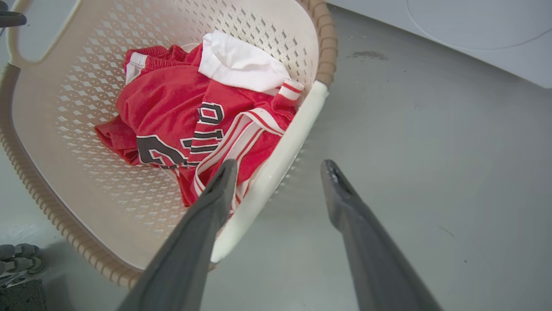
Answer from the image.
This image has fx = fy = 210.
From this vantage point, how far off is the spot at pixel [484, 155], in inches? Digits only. 9.9
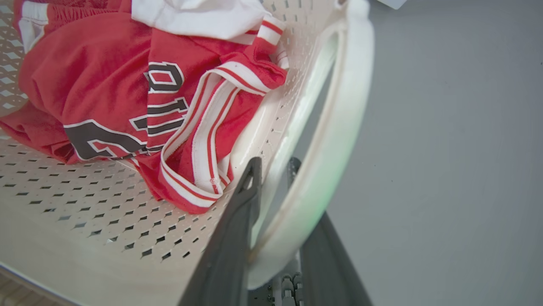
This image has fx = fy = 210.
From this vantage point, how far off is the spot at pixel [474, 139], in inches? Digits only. 12.4
